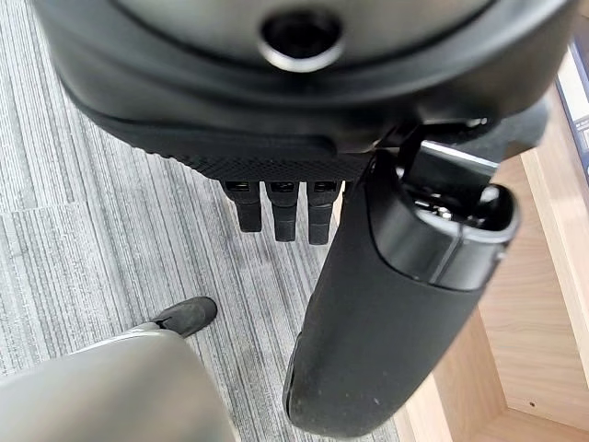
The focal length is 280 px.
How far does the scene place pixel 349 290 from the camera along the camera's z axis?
64mm

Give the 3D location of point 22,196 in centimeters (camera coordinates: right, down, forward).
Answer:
(-51.2, -6.5, 49.5)

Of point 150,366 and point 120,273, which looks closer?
point 150,366

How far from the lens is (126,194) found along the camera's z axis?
0.56 metres

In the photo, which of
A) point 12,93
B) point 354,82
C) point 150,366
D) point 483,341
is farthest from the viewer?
point 483,341

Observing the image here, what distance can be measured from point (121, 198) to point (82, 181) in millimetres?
71

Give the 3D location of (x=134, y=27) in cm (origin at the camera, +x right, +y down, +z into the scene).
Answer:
(-2.6, -3.0, 4.1)

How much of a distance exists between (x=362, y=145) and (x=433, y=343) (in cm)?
4.7

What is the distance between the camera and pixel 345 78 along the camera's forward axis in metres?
0.05

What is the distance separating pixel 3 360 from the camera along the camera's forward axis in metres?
0.46

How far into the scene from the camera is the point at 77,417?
12.7 cm

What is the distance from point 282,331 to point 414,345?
0.63 m

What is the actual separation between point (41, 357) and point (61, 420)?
52.0 centimetres

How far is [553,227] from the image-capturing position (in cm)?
35.6

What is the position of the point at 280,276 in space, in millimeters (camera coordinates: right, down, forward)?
(-68, 105, 666)

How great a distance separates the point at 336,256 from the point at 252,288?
596mm

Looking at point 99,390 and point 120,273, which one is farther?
point 120,273

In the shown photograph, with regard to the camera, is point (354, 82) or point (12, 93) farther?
point (12, 93)

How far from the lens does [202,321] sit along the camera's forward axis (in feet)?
1.75

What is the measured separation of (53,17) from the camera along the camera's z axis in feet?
0.13

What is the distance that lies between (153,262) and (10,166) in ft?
0.96

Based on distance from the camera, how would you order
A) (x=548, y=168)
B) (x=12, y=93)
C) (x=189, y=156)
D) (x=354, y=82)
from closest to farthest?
(x=354, y=82) → (x=189, y=156) → (x=548, y=168) → (x=12, y=93)

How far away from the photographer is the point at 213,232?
615 mm
